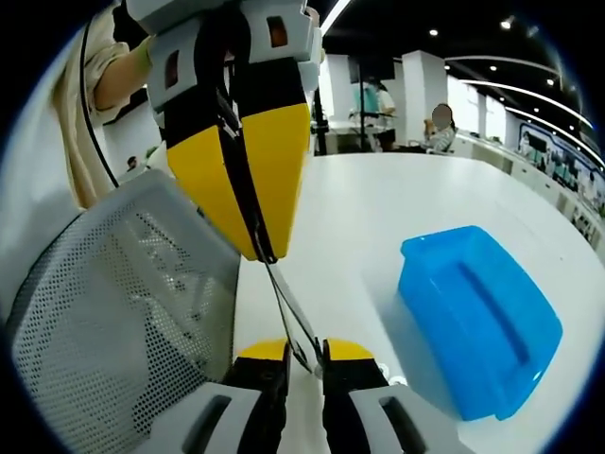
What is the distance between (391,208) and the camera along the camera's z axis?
313 mm

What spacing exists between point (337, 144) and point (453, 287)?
8.574ft

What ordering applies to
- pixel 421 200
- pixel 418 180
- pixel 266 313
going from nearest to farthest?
pixel 266 313 → pixel 421 200 → pixel 418 180

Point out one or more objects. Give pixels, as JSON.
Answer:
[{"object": "blue container", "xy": [477, 317]}, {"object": "tweezers", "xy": [282, 301]}]

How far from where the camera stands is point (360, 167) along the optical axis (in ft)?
1.669

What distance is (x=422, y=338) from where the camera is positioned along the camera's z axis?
135mm

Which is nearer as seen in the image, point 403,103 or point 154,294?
point 154,294

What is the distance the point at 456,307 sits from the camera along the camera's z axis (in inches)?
5.75

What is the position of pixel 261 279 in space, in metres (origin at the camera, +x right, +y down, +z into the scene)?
(-0.047, 0.041, 0.213)

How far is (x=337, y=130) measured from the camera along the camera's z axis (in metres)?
1.794

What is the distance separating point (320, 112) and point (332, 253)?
75.1 cm

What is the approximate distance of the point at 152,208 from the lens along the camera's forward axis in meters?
0.158

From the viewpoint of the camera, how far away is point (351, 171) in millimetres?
485

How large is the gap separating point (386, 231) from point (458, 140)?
322.7 cm

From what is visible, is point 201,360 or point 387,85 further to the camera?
point 387,85

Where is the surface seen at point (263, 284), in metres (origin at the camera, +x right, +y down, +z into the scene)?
(-0.044, 0.045, 0.207)

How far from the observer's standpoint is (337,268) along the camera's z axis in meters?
0.217

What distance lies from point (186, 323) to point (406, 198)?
0.394 metres
